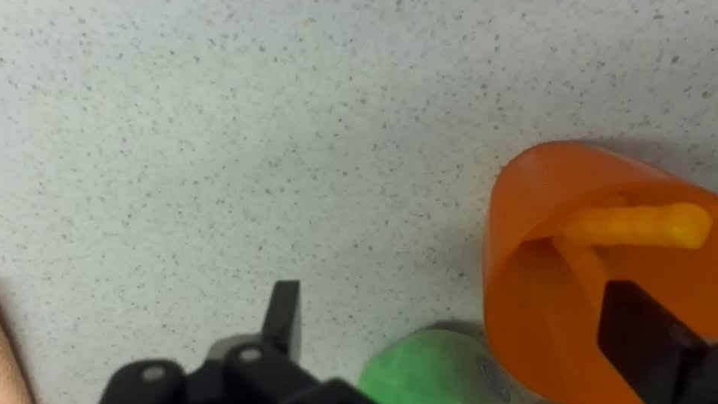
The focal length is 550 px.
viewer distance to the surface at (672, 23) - 204 millimetres
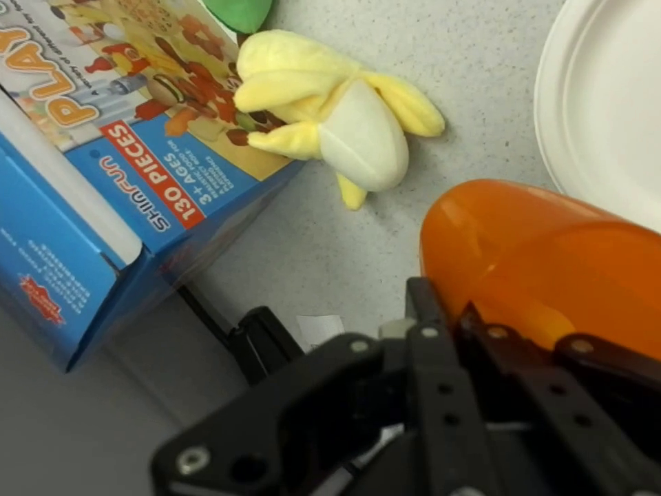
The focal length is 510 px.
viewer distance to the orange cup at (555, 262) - 143 millimetres
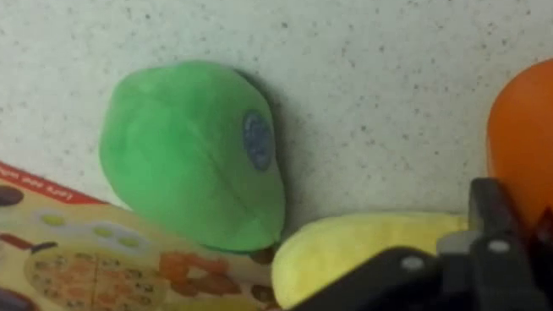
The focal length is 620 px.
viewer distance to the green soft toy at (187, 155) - 217 millimetres
